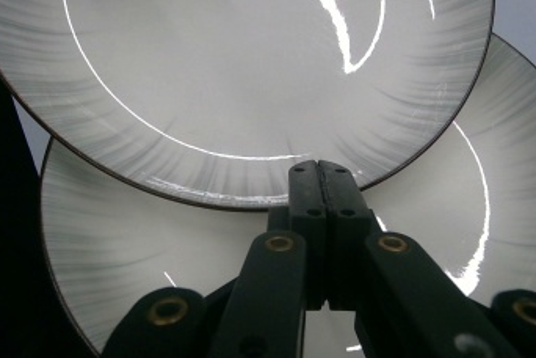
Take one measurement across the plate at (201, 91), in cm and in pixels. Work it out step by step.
Real size ≈ 14.4 cm
Edges: (21, 101), (463, 101)
Size in the image = 463 - 21 = 442 px
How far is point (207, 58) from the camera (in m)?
0.146
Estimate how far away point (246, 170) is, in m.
0.131
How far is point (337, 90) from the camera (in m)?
0.149
